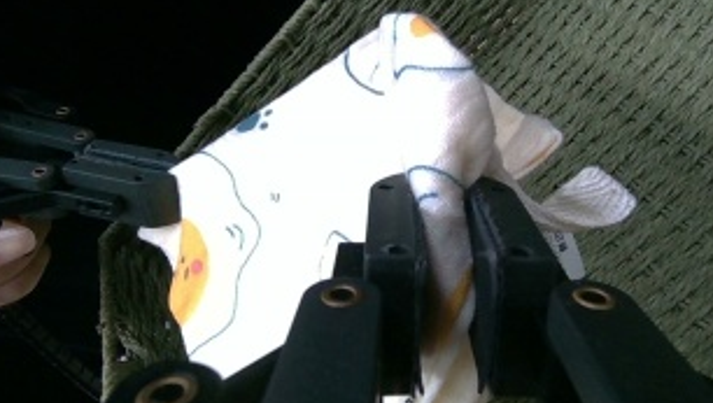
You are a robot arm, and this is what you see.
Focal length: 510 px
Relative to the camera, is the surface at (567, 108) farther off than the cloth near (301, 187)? Yes
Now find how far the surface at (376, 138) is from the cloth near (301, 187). 3.1 centimeters
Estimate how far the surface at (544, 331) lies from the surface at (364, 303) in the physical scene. 2.8 centimeters
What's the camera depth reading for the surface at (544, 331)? 7.6 centimeters
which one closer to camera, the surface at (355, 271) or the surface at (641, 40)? The surface at (355, 271)
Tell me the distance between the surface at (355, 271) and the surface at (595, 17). 26.9 centimeters
